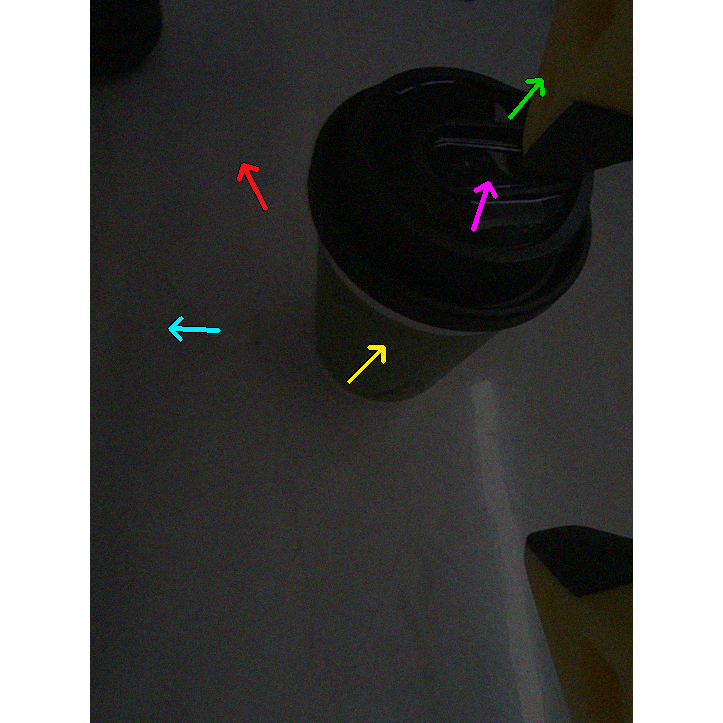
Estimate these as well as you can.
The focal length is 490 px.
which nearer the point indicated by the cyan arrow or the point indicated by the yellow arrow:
The point indicated by the yellow arrow
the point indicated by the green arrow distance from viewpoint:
78 millimeters
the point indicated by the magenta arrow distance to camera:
133 millimeters
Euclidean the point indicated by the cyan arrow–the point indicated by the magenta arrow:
163 millimeters
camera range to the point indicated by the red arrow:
283 millimeters
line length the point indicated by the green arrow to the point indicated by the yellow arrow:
97 millimeters
